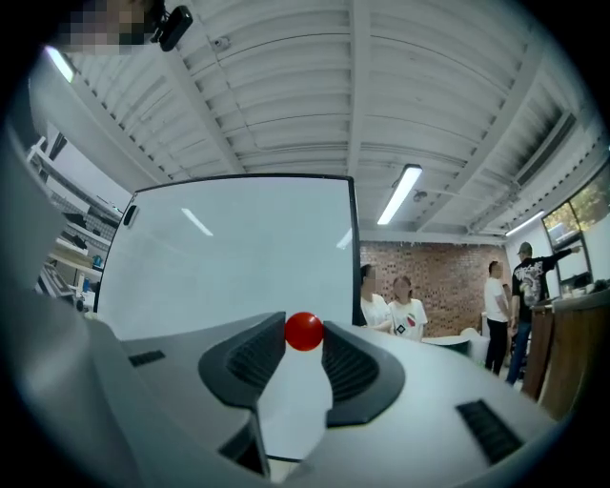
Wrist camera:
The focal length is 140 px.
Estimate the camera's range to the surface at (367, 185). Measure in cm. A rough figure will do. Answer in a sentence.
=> The camera is separated from the surface at (367, 185) by 196 centimetres.
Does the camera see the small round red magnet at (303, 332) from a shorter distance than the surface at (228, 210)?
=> yes
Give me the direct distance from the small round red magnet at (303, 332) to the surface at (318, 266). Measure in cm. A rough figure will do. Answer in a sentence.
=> The segment joining the small round red magnet at (303, 332) and the surface at (318, 266) has a length of 27 centimetres.
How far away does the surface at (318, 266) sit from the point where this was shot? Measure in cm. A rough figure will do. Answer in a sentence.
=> In this image, the depth of the surface at (318, 266) is roughly 36 centimetres.
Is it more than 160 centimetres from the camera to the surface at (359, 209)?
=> yes
